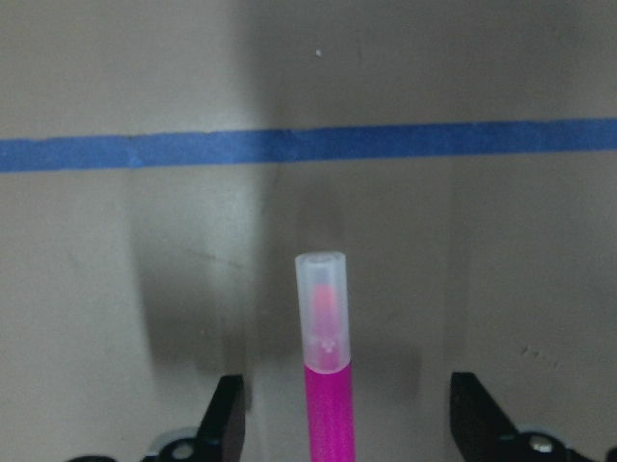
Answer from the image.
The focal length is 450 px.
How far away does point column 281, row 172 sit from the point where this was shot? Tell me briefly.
Looking through the camera, point column 281, row 172 is about 140 mm away.
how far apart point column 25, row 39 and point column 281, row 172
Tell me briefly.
The Euclidean distance from point column 25, row 39 to point column 281, row 172 measures 83 mm.
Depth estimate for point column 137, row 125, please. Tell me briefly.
From where the picture was taken, point column 137, row 125 is about 135 mm away.
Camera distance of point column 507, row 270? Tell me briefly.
Measured from the camera, point column 507, row 270 is 149 mm away.
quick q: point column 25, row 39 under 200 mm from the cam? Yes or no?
yes
